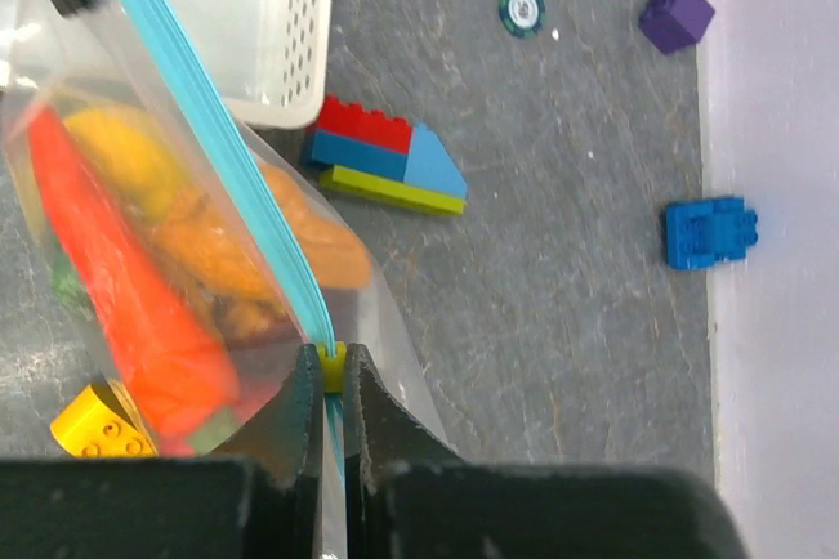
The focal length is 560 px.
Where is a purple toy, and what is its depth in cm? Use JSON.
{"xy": [677, 16], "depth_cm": 43.1}
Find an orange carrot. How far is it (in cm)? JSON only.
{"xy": [175, 372], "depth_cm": 21.0}
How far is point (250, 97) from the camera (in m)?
0.355
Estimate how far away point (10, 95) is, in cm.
24.8
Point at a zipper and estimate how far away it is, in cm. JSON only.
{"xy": [154, 31], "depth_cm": 11.3}
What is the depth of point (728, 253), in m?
0.476
